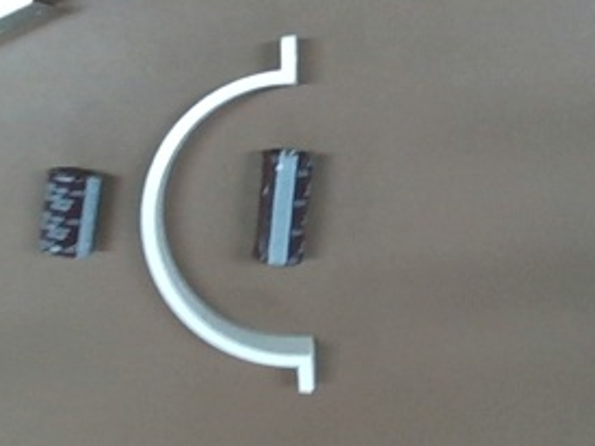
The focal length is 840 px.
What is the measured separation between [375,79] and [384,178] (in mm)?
57

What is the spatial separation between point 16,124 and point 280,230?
16.6 cm

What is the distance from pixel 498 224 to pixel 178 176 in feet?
0.614

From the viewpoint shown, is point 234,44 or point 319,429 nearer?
point 234,44

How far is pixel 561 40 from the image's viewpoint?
46.6 cm

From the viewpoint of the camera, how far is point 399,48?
1.540 ft

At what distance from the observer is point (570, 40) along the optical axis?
46.6 cm

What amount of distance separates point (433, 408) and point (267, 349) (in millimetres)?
110

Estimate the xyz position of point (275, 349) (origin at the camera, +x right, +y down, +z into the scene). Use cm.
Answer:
(-1.2, 7.3, 48.5)

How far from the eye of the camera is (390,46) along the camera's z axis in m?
0.469

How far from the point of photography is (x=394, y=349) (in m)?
0.501

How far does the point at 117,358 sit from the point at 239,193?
0.413 ft

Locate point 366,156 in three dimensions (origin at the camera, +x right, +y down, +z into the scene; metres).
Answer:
(0.040, -0.038, 0.481)

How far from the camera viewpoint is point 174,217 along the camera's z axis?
19.32 inches

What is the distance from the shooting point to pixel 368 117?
0.477 meters

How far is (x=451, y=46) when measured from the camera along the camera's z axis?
1.537ft

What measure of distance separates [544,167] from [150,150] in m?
0.226

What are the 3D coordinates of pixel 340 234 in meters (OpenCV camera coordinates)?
(0.025, 0.007, 0.490)

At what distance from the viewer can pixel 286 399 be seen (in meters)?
0.509
